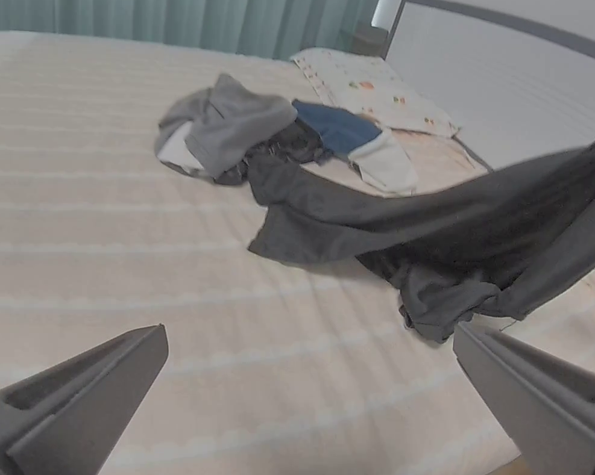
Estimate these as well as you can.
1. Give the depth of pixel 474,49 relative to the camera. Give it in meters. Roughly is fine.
Maybe 0.79 m.
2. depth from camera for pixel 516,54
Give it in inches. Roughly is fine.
It's 25 in away.
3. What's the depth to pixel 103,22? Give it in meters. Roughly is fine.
It's roughly 1.19 m from the lens.
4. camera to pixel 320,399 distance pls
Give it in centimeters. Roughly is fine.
It's 29 cm away.
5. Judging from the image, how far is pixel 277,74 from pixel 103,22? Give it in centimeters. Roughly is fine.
About 104 cm apart.
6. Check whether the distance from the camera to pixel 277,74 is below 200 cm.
Yes.
